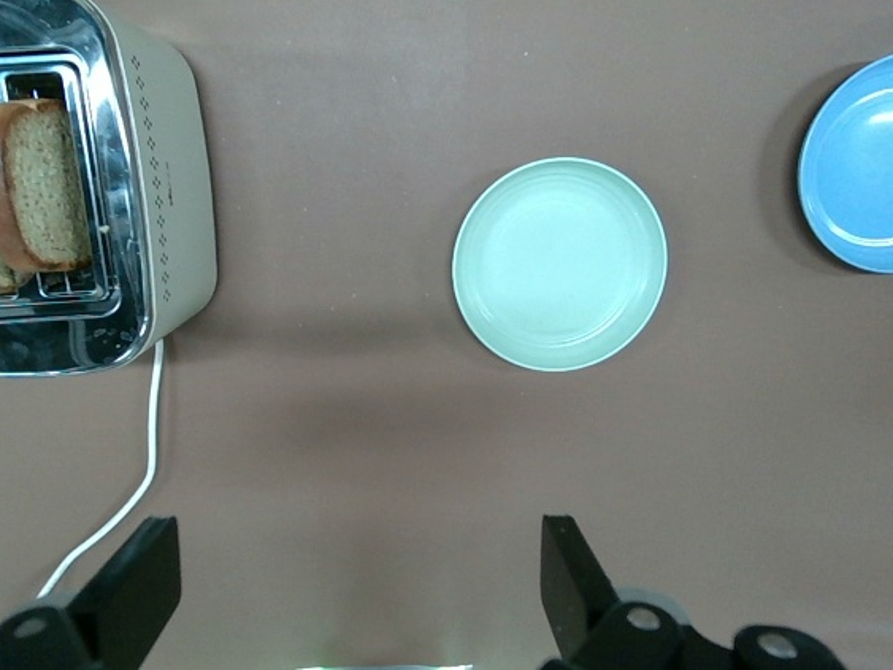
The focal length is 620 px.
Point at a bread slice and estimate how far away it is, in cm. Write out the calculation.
Location: (27, 184)
Edges: (13, 102), (43, 270)
Span in the image = √((43 - 13)² + (270 - 102)²) = 171 px
Physical span ≈ 9.9 cm
Depth = focal length · physical span / span in the image = 620 · 9.9 / 171 = 35.9 cm
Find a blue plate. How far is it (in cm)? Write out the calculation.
Location: (852, 150)
Edges: (851, 78), (851, 264)
Span in the image = 264 - 78 = 186 px
Physical span ≈ 16.7 cm
Depth = focal length · physical span / span in the image = 620 · 16.7 / 186 = 55.7 cm
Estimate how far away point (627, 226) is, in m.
0.571
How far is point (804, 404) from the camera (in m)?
0.619
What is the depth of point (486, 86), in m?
0.554
